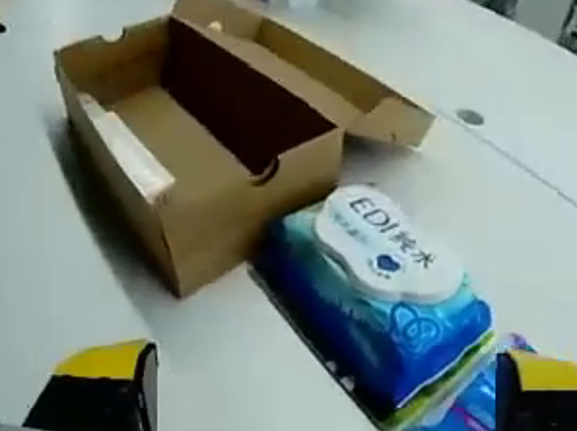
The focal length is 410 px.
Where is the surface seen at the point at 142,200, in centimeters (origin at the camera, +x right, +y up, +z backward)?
(-9.1, 0.7, -24.5)

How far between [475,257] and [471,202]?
0.072m

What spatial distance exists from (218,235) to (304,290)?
69 mm

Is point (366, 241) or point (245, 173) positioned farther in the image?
point (245, 173)

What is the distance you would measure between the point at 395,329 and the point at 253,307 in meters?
0.111

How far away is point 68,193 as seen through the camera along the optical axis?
35.4cm

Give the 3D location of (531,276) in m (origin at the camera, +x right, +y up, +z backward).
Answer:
(0.218, -0.063, -0.326)

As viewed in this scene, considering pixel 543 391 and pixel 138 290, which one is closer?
pixel 543 391

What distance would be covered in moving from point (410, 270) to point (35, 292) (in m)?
0.280

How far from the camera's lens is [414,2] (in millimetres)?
834

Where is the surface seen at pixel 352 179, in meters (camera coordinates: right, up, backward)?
(0.063, 0.035, -0.398)

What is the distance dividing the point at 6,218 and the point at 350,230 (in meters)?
0.313

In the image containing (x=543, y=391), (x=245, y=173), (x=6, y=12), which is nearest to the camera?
(x=543, y=391)

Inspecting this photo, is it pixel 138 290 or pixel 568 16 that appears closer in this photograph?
pixel 138 290

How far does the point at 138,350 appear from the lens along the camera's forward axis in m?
0.102

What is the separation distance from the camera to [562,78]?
25.55 inches

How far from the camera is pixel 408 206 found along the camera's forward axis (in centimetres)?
37.7

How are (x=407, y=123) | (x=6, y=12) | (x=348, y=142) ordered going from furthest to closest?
(x=6, y=12)
(x=348, y=142)
(x=407, y=123)

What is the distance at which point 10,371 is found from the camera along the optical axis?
232 mm

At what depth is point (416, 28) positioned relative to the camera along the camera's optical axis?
2.353ft

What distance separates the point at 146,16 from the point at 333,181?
55.3 cm

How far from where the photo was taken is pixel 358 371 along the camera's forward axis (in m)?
0.255

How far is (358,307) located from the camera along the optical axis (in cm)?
24.4
